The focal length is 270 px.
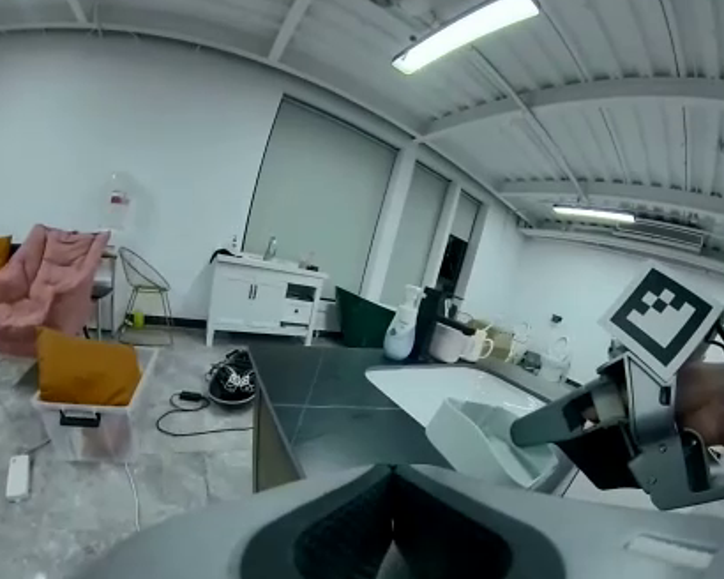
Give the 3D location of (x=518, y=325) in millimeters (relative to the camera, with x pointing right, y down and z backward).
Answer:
(2946, 611, -4481)

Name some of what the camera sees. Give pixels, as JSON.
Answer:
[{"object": "tray", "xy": [477, 442]}]

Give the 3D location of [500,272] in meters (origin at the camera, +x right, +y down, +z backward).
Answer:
(2.599, -0.384, -4.668)

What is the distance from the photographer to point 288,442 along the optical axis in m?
0.242

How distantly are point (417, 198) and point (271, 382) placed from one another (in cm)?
382.6

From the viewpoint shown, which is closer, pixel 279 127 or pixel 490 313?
pixel 279 127

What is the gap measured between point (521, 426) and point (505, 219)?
17.033ft

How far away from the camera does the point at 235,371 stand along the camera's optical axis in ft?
5.045

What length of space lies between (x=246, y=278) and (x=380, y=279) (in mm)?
1822

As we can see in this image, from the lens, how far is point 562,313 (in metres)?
3.927

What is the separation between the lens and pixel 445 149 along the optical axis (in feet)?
11.120

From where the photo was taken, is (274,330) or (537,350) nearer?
(274,330)

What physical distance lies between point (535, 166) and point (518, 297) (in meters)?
2.531

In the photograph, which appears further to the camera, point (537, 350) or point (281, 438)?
point (537, 350)

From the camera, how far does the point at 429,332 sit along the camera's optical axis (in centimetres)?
63.3

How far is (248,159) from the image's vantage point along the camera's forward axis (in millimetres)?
2564

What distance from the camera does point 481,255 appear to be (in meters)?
4.348

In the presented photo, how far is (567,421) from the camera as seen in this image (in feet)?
0.471
